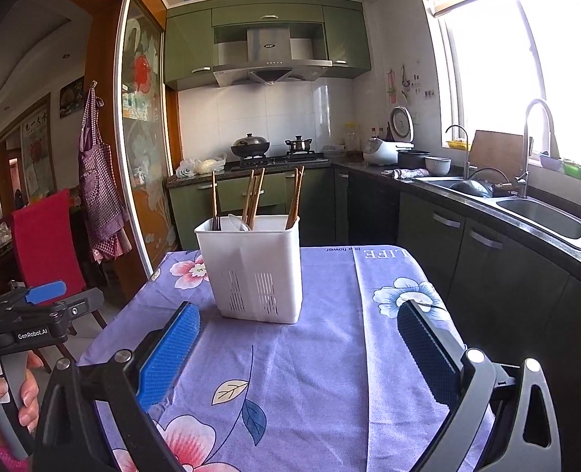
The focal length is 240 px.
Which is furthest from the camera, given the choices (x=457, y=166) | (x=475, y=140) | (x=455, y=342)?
(x=457, y=166)

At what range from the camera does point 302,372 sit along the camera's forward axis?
0.279 metres

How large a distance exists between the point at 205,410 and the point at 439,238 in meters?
0.875

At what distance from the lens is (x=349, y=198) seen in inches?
63.06

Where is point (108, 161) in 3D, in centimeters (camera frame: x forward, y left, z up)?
(104.4, 102.3, 42.2)

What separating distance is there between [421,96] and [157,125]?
6.454ft

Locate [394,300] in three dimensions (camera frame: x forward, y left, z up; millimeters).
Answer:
(391, -182, -113)

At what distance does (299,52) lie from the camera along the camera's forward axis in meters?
1.909

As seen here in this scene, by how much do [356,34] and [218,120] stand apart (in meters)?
1.536

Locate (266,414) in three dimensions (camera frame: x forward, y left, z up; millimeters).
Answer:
(222, 29, -202)

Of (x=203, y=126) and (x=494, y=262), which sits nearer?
(x=494, y=262)

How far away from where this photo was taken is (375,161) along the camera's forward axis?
4.790 ft

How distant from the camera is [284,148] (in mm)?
2265

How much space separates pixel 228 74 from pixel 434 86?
1538mm

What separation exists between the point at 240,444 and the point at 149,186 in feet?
5.257

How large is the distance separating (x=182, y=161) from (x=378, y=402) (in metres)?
2.113

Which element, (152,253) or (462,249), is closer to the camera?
(462,249)

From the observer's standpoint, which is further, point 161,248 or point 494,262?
point 161,248

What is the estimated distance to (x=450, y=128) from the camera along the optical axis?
1227mm

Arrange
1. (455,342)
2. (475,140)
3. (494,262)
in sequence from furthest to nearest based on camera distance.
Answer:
(475,140)
(494,262)
(455,342)

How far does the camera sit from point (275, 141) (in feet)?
7.306

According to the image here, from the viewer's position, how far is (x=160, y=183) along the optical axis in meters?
1.595

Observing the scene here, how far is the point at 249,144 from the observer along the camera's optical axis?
1824 mm
